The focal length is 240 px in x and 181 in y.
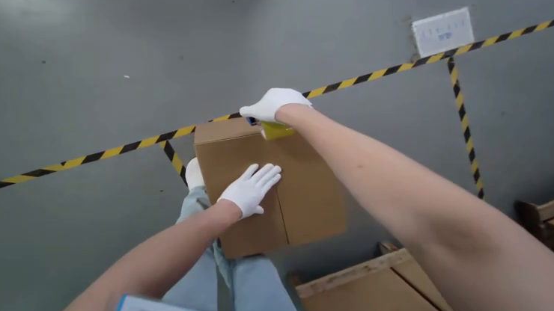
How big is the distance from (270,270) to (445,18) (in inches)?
59.88

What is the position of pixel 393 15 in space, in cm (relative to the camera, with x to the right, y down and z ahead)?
(49.3, -78.7, 98.9)

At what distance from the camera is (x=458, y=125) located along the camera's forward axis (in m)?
1.455

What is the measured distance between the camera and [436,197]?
9.61 inches

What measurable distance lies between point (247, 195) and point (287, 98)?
0.999ft

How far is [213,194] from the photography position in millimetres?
599

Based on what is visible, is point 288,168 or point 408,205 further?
point 288,168

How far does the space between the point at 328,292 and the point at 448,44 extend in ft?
5.860

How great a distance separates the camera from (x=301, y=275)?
57.45 inches

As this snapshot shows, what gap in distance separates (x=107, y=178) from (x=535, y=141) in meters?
2.574

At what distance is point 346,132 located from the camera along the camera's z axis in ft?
1.032

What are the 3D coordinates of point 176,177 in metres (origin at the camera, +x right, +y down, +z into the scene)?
(-0.437, 0.130, 0.997)

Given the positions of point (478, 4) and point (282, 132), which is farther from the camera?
point (478, 4)

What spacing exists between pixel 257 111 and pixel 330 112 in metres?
0.805

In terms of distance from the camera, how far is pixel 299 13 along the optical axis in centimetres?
87.1

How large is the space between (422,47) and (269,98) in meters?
1.148

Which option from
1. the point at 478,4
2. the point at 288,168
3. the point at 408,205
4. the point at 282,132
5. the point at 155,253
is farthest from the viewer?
the point at 478,4

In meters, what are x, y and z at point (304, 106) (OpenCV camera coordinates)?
(0.040, -0.097, 0.351)

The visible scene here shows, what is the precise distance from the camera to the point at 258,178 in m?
0.588

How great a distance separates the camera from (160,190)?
3.307 feet

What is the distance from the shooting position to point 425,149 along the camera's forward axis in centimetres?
141.0

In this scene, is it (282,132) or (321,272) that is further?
(321,272)

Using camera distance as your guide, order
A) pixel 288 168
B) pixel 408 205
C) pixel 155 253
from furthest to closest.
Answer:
pixel 288 168 > pixel 155 253 > pixel 408 205
